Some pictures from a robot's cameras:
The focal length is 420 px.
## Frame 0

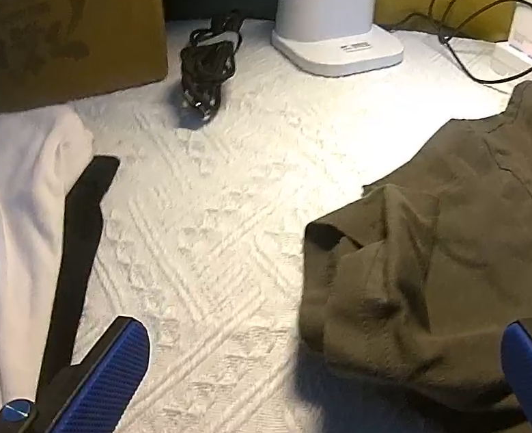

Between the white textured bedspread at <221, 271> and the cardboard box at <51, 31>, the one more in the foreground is the white textured bedspread.
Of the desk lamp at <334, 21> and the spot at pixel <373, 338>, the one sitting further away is the desk lamp at <334, 21>.
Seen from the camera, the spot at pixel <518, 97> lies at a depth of 26.3 cm.
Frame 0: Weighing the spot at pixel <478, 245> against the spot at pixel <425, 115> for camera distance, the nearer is the spot at pixel <478, 245>.
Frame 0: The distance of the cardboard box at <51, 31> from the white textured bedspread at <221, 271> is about 21.4 cm.
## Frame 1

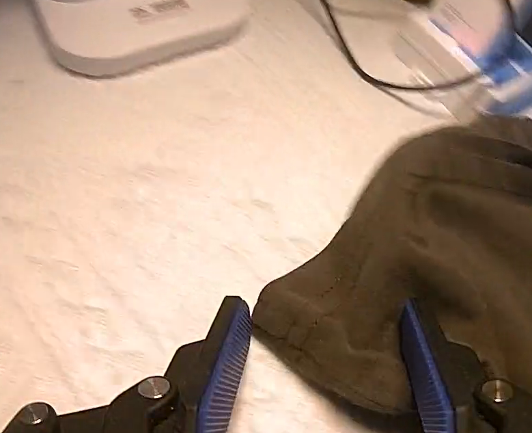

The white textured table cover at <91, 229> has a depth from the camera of 13.0 cm.
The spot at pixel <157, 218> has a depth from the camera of 13.8 cm.
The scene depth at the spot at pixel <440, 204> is 14.9 cm.
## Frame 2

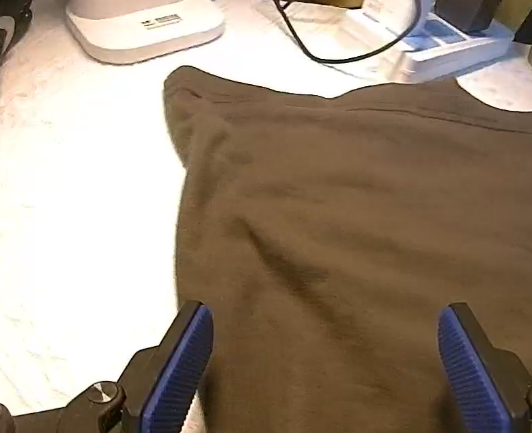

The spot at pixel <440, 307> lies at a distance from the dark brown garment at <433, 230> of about 4.0 cm.
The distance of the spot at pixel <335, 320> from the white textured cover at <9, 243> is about 13.4 cm.
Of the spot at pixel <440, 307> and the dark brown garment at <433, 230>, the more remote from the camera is the dark brown garment at <433, 230>.
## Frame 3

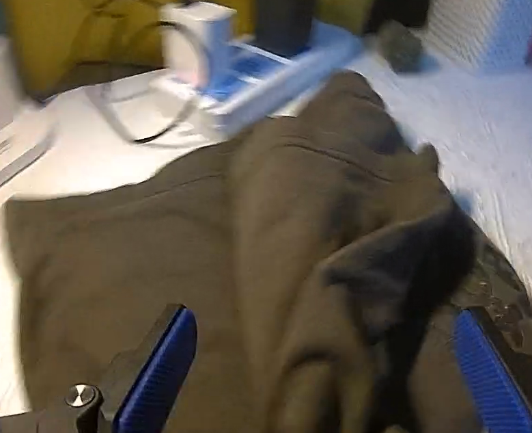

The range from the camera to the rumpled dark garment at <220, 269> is 20.6 cm.
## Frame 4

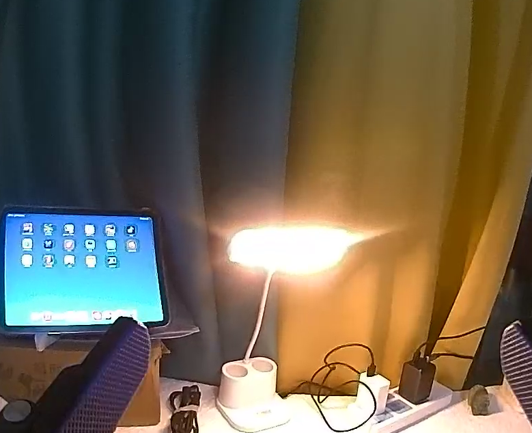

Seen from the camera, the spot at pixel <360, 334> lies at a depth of 62.0 cm.
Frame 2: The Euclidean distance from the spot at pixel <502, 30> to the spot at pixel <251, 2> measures 23.6 cm.
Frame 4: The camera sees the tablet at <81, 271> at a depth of 52.7 cm.
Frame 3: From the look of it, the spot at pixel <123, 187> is 24.9 cm from the camera.
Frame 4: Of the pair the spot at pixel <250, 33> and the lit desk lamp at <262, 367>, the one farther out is the lit desk lamp at <262, 367>.
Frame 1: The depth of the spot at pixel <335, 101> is 18.7 cm.
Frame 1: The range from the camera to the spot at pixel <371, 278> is 12.7 cm.
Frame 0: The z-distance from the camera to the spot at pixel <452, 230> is 19.3 cm.
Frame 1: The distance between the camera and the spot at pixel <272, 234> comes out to 14.5 cm.
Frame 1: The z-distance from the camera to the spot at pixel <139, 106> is 15.9 cm.
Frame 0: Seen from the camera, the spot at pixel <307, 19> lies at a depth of 31.9 cm.
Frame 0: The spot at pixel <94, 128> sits 27.4 cm from the camera.
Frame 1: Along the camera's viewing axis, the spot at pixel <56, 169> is 13.7 cm out.
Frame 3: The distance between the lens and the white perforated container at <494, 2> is 31.3 cm.
